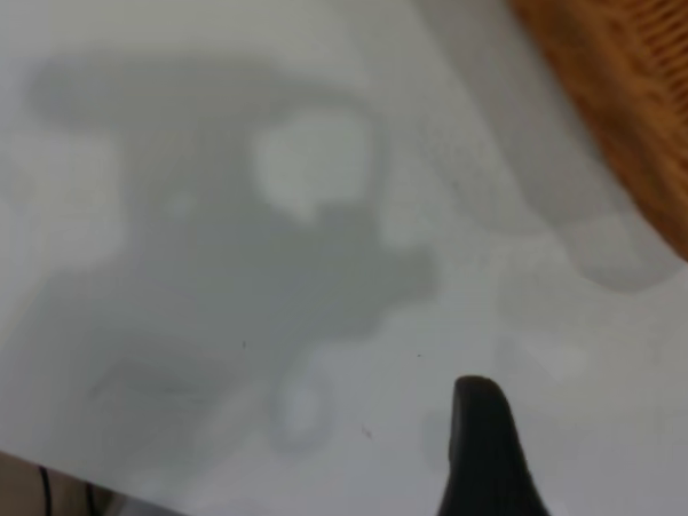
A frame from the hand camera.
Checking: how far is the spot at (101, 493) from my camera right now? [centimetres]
28.4 cm.

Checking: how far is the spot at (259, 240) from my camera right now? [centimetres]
28.3 cm.

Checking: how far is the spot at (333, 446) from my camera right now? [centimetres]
30.0 cm.

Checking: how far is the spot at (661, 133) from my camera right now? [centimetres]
21.7 cm.

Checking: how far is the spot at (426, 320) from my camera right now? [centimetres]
30.3 cm.

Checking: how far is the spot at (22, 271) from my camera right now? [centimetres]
26.6 cm.

